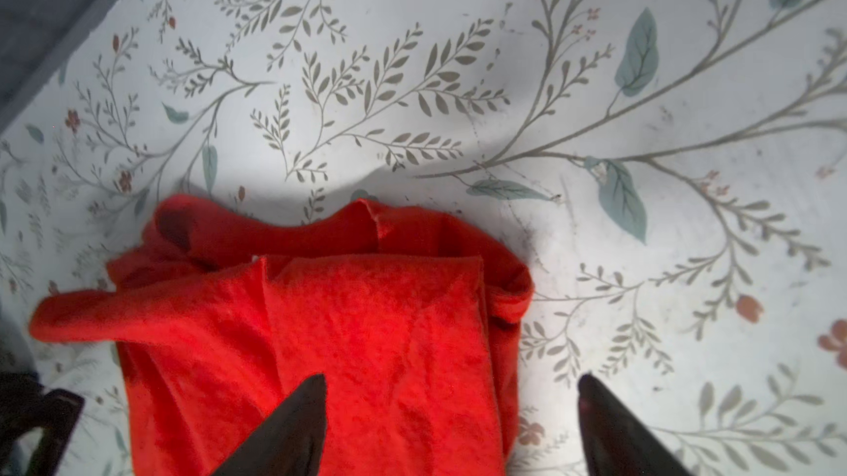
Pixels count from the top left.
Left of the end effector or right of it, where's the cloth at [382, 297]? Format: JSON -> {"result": "left"}
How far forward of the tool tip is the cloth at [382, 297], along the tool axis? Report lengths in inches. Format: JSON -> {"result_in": 1.7}
